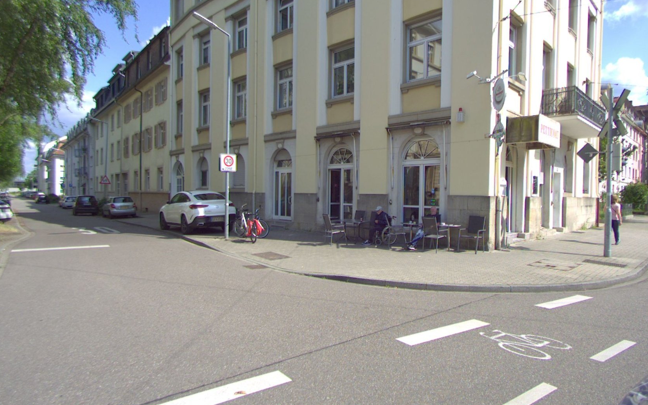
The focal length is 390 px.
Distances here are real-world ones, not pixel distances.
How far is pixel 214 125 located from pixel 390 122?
1172 centimetres

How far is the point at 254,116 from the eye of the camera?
743 inches

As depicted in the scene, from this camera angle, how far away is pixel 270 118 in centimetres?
1840

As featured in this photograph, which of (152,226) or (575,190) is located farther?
(152,226)

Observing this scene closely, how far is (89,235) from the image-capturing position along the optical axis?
49.7 feet

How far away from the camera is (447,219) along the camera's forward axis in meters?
12.2

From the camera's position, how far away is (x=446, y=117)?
12094 mm

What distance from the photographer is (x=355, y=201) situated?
48.4 ft

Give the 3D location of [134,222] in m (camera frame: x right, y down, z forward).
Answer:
(-10.77, 1.08, 22.28)

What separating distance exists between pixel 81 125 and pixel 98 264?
194ft

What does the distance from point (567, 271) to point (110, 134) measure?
44843 mm

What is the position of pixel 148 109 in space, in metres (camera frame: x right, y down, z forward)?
(-13.83, -7.05, 30.77)

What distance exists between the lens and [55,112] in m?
15.0

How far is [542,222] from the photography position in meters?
14.7

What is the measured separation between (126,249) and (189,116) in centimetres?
1403

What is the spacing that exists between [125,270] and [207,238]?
581 cm

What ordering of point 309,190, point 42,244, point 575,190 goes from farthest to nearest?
point 575,190, point 309,190, point 42,244

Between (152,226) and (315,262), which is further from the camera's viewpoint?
(152,226)

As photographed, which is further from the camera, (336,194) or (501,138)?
(336,194)

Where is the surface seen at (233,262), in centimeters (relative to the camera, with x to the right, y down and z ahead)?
(-227, 144, 974)

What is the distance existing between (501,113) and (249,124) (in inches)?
480

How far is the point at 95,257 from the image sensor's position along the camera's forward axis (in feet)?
32.7

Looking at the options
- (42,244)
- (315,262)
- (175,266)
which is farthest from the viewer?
(42,244)
